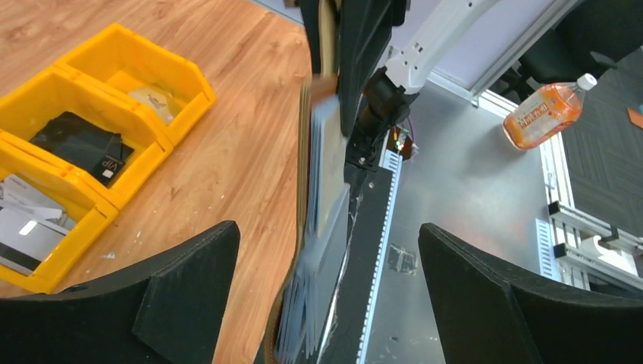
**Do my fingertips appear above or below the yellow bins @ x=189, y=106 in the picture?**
below

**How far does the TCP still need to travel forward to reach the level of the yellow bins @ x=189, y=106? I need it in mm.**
approx. 339 millimetres

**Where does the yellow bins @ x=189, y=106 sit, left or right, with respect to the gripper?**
left

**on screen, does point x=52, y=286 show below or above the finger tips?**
below

